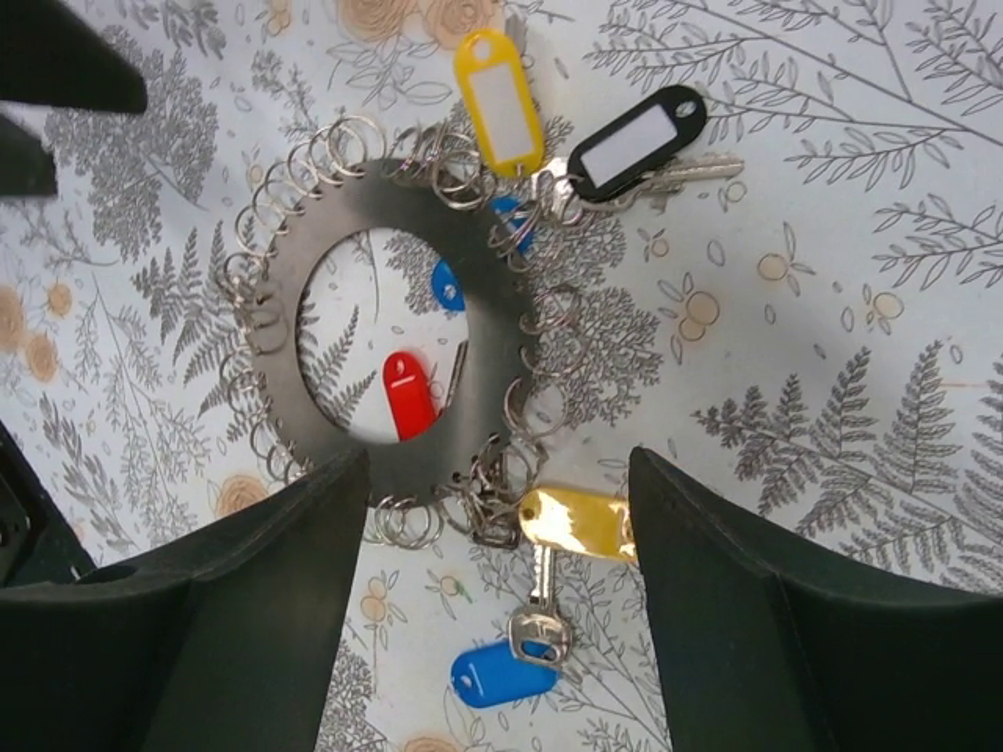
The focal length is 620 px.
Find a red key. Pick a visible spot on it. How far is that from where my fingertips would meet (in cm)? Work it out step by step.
Where the fingertips would meet: pixel (496, 462), depth ≈ 14.9 cm
Red key: pixel (405, 383), depth ≈ 24.5 cm
Forward = object depth - fingertip depth = 24.5 - 14.9 = 9.6 cm
Right of the fingertips ≈ -3.7 cm
Down from the fingertips ≈ -1.9 cm
Distance = sqrt(forward^2 + right^2 + down^2) = sqrt(9.6^2 + (-3.7)^2 + (-1.9)^2) = 10.5 cm
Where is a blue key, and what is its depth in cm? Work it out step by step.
Location: (489, 674)
Opposite edges: (495, 643), (510, 700)
Size in pixels = sqrt((510 - 495)^2 + (700 - 643)^2) = 59 px
Physical size ≈ 2.2 cm
Depth = focal length * physical size / size in pixels = 620 * 2.2 / 59 = 23.1 cm
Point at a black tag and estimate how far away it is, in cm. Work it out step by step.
Location: (643, 140)
Opposite edges: (574, 186), (702, 99)
Size in pixels = sqrt((702 - 574)^2 + (186 - 99)^2) = 155 px
Physical size ≈ 4.8 cm
Depth = focal length * physical size / size in pixels = 620 * 4.8 / 155 = 19.2 cm
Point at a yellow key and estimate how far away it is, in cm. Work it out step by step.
Location: (486, 63)
Opposite edges: (470, 113), (530, 95)
Size in pixels = sqrt((530 - 470)^2 + (113 - 95)^2) = 63 px
Physical size ≈ 2.1 cm
Depth = focal length * physical size / size in pixels = 620 * 2.1 / 63 = 20.7 cm
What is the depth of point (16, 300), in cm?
36.1
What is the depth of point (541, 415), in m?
0.226
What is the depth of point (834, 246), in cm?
18.3
